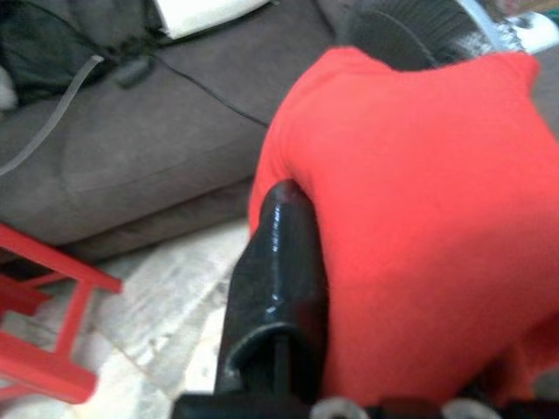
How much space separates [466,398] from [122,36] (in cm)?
111.4

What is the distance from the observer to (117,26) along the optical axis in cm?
95.2

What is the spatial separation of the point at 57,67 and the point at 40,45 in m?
0.07

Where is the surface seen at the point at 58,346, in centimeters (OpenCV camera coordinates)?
(-50.8, 33.4, 80.1)

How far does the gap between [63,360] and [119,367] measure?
12.3 centimetres

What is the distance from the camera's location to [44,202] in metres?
0.80

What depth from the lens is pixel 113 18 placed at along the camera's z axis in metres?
0.95

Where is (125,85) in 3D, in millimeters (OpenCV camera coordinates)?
(-340, -260, 776)

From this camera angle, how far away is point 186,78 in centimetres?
71.3

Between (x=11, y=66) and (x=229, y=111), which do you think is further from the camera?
(x=11, y=66)

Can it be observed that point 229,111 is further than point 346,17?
Yes

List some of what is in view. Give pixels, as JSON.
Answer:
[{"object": "red cloth", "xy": [419, 219]}]

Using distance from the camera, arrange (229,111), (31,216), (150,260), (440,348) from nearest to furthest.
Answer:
1. (440,348)
2. (229,111)
3. (31,216)
4. (150,260)

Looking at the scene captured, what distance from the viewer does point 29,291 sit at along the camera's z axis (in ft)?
3.33

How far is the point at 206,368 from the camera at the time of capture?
2.526 ft

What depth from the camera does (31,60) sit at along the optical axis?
3.124 ft

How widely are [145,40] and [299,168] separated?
37.06 inches

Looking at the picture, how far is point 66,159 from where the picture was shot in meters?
0.78
